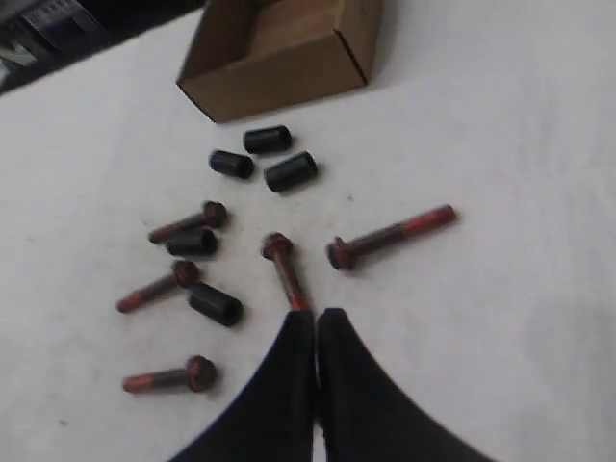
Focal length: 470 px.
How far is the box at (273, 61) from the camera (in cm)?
40.0
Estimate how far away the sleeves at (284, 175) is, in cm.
33.4
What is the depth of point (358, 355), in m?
0.095
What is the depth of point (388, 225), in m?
0.284
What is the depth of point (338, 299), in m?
0.274
